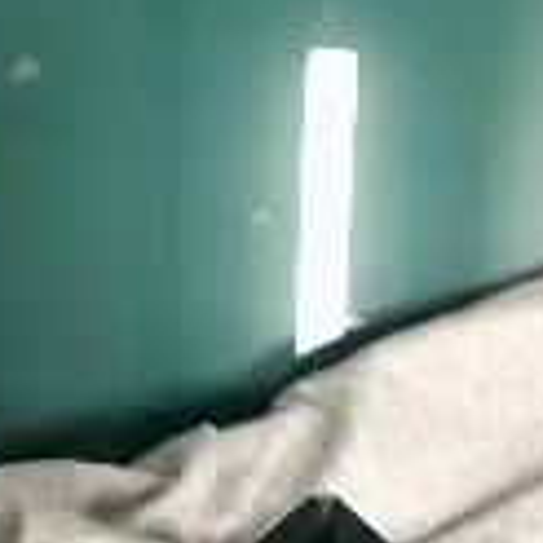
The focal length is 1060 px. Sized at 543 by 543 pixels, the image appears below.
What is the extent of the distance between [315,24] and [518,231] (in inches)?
4.23

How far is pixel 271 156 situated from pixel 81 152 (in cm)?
5.9

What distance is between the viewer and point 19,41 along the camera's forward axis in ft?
0.851

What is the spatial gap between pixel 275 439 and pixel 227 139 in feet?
0.285

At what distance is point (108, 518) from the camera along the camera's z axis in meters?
0.281

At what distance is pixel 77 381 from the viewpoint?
0.281 meters

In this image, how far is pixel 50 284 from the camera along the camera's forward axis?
27.2 cm

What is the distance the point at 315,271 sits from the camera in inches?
12.67

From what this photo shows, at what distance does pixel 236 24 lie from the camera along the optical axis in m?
0.295

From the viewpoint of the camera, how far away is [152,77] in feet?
0.925

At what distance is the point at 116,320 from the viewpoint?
0.285m

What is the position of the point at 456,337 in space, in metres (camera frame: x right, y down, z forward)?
(0.057, 0.020, 0.326)

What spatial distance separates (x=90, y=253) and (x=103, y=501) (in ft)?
0.215

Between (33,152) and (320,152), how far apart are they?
3.50 inches

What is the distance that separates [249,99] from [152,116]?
0.103 ft

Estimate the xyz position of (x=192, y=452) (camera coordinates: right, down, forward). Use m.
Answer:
(-0.022, 0.051, 0.295)

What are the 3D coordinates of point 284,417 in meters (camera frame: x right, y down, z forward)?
(0.004, 0.043, 0.308)

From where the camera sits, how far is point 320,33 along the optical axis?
1.020 ft
